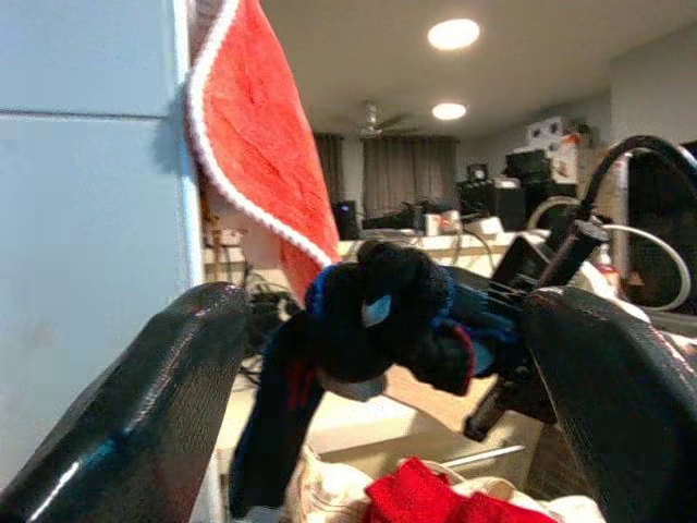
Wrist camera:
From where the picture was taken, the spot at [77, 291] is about 0.296m away.
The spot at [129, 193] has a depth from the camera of 0.306m.
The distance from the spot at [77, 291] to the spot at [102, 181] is 0.076m.
